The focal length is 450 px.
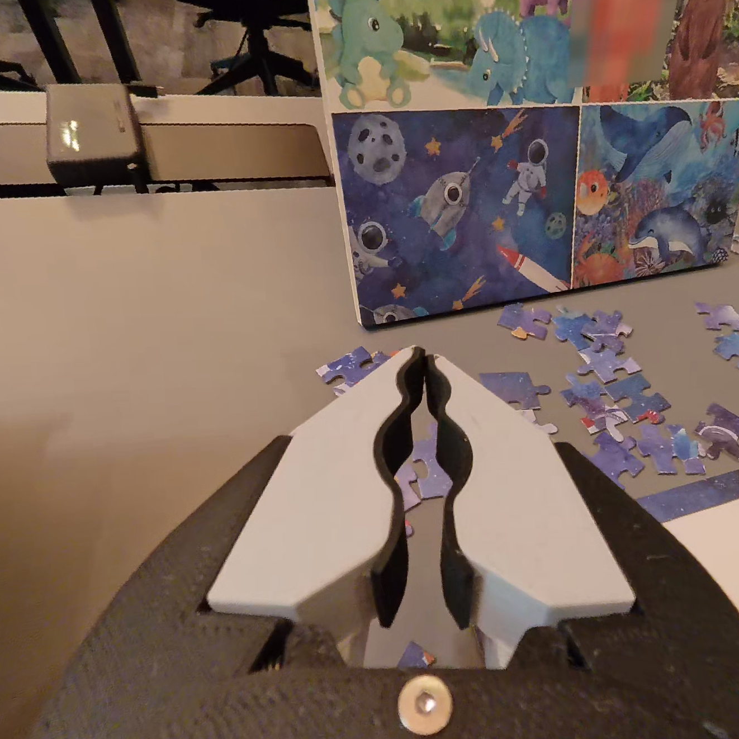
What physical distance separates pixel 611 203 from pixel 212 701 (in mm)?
335

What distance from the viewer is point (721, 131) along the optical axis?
11.46 inches

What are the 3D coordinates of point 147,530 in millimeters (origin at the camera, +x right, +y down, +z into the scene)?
(-91, 69, 201)

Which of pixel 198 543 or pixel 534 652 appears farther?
pixel 198 543

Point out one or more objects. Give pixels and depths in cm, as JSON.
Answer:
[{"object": "picture-covered puzzle box", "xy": [535, 152], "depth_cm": 26.7}, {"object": "grey counter", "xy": [129, 326], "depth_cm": 28.1}]

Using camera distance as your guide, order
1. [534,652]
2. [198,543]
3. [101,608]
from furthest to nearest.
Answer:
[101,608], [198,543], [534,652]

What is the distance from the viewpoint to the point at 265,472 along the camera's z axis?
0.294ft

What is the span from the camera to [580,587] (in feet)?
0.199

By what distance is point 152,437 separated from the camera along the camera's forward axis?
0.231 metres

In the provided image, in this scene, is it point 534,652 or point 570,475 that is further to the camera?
point 570,475

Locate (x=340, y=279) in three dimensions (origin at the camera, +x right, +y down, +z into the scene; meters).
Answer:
(-0.015, -0.058, 0.312)

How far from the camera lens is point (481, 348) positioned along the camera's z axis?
27.2 centimetres

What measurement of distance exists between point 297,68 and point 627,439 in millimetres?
2310

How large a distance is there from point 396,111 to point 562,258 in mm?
139

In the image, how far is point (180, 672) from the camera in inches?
2.29

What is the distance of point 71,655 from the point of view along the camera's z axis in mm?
171

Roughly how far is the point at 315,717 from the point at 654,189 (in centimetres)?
35.9

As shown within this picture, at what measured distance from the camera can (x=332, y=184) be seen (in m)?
0.411
